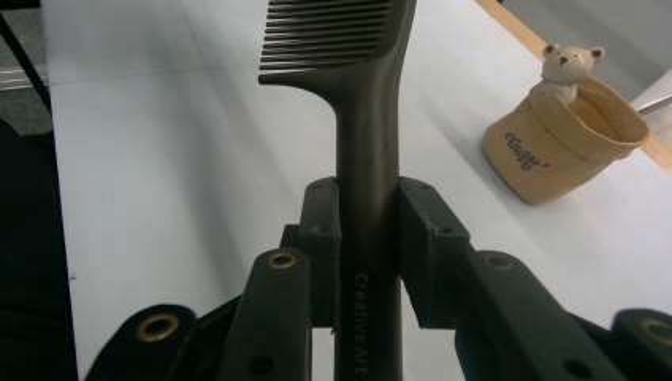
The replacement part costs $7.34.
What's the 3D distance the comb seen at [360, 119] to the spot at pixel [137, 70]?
~0.247 m
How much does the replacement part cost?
$7.34
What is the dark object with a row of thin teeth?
It is a comb with a long handle.
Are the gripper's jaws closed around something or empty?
Closed around something
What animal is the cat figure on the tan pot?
It's a bear, not a cat.
